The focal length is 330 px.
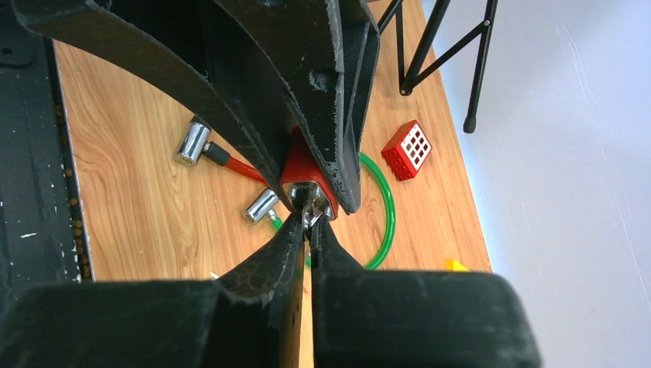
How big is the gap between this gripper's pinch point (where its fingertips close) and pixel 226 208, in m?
0.232

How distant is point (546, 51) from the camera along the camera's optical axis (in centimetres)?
62.2

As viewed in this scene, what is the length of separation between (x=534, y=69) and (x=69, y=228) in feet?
2.529

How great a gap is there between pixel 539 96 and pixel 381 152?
356 mm

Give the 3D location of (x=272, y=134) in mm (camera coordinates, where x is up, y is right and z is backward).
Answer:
(18, -19, -125)

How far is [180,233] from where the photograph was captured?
32.4 centimetres

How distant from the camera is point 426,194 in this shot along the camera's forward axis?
0.616 meters

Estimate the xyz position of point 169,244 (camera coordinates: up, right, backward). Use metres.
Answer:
(-0.060, -0.147, -0.315)

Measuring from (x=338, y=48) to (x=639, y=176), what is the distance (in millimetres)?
708

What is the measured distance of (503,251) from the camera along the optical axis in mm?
714

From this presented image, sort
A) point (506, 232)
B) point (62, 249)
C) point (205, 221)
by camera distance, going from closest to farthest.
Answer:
1. point (62, 249)
2. point (205, 221)
3. point (506, 232)

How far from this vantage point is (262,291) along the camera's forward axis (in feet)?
0.220

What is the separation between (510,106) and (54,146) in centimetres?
74.6

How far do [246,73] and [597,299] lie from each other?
771 millimetres

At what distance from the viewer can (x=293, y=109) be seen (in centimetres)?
9.9

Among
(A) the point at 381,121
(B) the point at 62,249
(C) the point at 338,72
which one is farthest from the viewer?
(A) the point at 381,121

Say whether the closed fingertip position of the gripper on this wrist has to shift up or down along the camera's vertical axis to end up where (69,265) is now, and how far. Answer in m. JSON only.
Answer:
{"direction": "down", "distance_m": 0.050}

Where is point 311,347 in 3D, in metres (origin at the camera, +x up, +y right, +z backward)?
(-0.029, -0.002, -0.057)

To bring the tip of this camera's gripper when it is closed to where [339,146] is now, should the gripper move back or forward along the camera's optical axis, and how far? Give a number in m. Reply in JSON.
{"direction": "back", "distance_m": 0.037}

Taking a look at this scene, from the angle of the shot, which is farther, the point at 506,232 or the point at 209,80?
the point at 506,232

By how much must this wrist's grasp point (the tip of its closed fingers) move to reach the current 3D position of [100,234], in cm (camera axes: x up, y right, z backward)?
(-2.7, -18.5, -13.2)

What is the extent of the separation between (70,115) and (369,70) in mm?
283

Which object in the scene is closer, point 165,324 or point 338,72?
point 165,324

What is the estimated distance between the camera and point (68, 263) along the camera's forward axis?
0.867 feet

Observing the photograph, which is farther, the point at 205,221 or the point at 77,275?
the point at 205,221

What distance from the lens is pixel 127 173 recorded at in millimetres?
305

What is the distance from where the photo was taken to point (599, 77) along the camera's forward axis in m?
0.571
